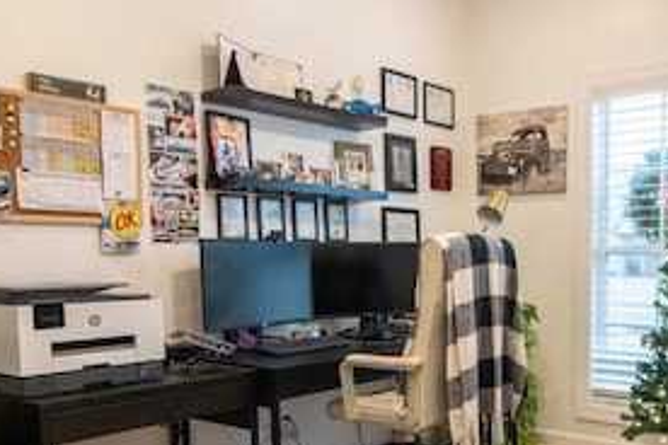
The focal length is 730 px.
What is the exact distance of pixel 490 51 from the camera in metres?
4.53

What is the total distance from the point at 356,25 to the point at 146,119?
4.43 feet

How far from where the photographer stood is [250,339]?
10.3 ft

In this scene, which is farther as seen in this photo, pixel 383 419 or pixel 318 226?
pixel 318 226

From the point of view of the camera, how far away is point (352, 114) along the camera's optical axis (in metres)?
3.65

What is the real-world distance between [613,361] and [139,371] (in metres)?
2.61

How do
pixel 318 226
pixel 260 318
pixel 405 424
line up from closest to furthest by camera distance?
pixel 405 424 → pixel 260 318 → pixel 318 226

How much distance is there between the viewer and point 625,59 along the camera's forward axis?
3889 millimetres

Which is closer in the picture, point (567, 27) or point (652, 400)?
point (652, 400)

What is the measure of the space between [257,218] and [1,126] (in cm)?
107

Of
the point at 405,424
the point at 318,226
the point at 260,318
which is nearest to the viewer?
the point at 405,424

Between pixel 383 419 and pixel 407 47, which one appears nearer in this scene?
pixel 383 419

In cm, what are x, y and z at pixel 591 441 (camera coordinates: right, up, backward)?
(149, -126, -393)

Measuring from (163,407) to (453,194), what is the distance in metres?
2.53

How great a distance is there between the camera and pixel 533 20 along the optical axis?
432 centimetres

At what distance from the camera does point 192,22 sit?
329 centimetres

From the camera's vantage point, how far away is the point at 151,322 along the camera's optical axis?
2.63 metres

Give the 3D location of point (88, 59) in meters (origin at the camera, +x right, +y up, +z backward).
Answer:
(-0.84, 0.57, -2.99)

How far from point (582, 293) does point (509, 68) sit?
1430mm

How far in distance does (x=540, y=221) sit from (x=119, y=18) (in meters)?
2.39

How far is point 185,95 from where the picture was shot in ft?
10.7

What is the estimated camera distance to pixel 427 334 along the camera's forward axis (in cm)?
267

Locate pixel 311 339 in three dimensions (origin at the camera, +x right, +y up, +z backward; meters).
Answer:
(-0.08, -0.51, -3.22)
